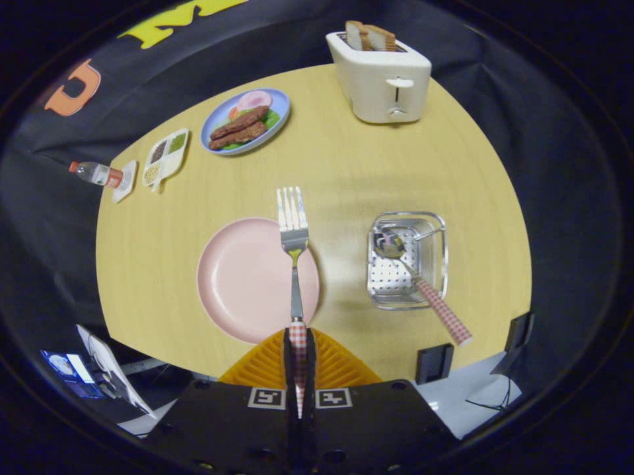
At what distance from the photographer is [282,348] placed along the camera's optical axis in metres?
0.107

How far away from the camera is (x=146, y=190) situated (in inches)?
15.61

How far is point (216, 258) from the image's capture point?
31.1 cm

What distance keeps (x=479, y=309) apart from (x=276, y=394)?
31.8 centimetres

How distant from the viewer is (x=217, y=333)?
299 mm

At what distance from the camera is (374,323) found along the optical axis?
261 millimetres

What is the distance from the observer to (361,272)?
28.0cm

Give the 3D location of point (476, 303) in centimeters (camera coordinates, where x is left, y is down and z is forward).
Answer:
(-24.0, 11.0, 23.4)

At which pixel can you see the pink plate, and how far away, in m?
[238, 280], 0.304 m

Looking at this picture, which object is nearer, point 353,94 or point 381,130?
point 353,94

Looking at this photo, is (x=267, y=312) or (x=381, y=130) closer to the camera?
(x=267, y=312)

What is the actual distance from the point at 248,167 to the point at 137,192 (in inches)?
14.47

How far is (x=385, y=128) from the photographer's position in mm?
315

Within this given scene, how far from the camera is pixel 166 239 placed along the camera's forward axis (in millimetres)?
355

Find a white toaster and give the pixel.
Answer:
(385, 80)

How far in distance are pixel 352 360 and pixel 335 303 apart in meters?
0.185

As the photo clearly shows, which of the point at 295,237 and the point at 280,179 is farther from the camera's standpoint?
the point at 280,179

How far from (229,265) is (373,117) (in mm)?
362

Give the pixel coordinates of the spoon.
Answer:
(419, 284)

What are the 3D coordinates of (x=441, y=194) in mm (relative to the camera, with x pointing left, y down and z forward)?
(-192, -77, 280)

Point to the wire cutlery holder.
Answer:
(436, 231)

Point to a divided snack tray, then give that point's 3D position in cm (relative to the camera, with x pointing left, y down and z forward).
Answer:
(165, 156), at (35.7, -22.6, 37.4)

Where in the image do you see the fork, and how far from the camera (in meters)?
(294, 245), 0.154 meters
